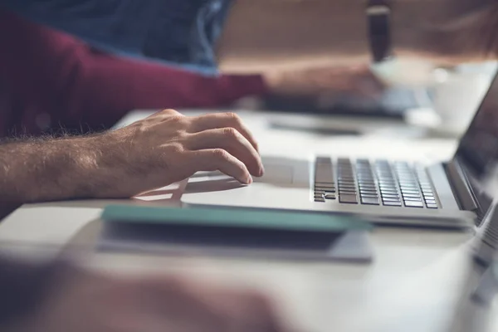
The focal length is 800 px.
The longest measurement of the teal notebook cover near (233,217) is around 7.5 inches.
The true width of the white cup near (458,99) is 3.3 inches.
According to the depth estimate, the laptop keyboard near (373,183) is 27.1 inches from the camera.
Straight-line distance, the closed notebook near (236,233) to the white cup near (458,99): 20.6 inches.
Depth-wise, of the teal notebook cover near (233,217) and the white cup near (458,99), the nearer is the teal notebook cover.
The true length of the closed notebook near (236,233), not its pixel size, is 7.4 inches.
